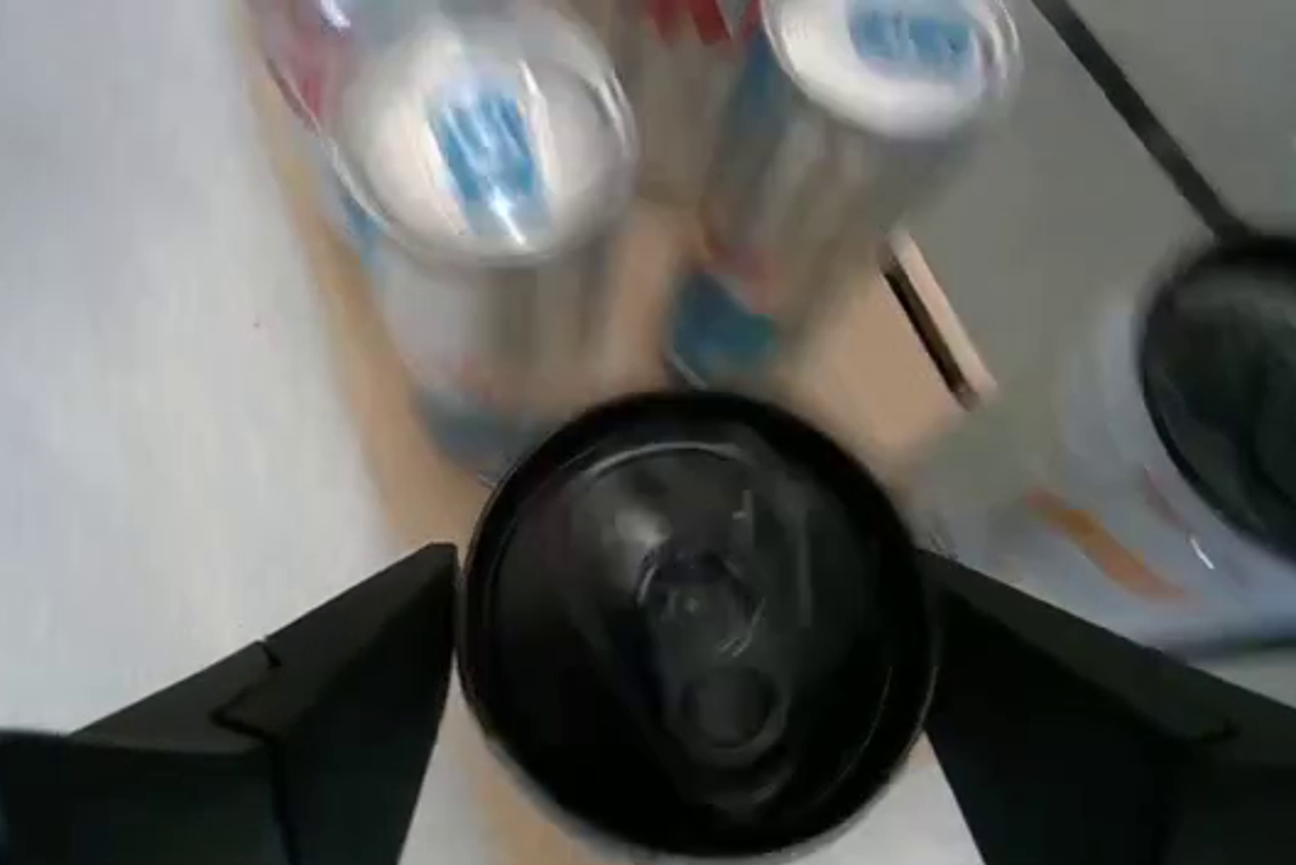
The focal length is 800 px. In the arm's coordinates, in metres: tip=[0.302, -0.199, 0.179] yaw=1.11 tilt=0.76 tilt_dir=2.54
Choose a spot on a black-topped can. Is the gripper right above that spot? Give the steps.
Black-topped can: at (696, 621)
Spot straight below the gripper: (685, 578)
Offset right in the picture ≈ -0.002 m
Offset up in the picture ≈ -0.009 m
Picture right, in the arm's axes = (cos(yaw), sin(yaw)) = (cos(1.11), sin(1.11)) = (0.445, 0.896)
Picture up, in the arm's axes = (-sin(yaw), cos(yaw)) = (-0.896, 0.445)
Move = offset right · picture right + offset up · picture up = -0.002 · (0.445, 0.896) + (-0.009) · (-0.896, 0.445) = (0.007, -0.006) m
Goal = tip + move = (0.302, -0.199) + (0.007, -0.006) = (0.309, -0.205) m
Length of the move = √(0.007² + (-0.006)²) = 0.009 m
Lined up (within 0.02 m)? 0.009 < 0.02, so yes
